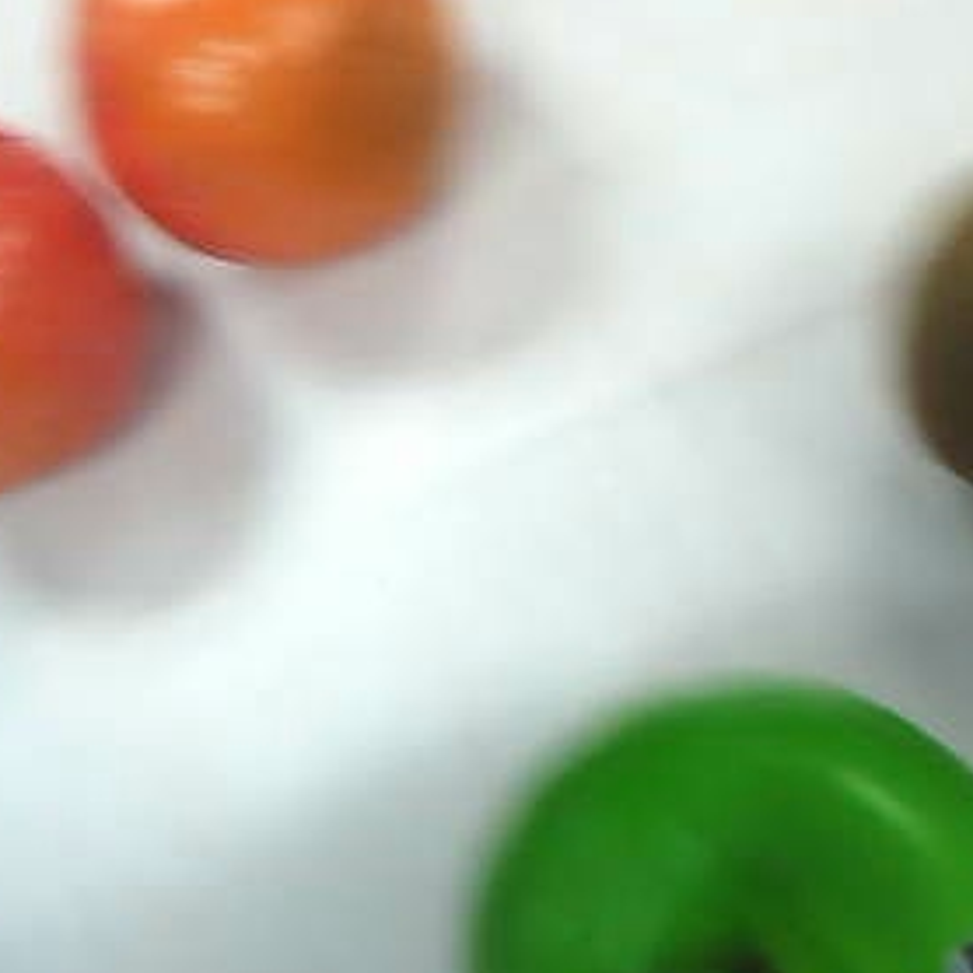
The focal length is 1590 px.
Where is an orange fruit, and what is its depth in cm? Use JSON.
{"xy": [267, 75], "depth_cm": 27.9}
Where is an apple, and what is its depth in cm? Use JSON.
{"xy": [736, 894], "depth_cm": 19.6}
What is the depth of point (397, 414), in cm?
31.7
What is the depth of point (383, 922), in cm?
27.4
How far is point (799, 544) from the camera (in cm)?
28.2
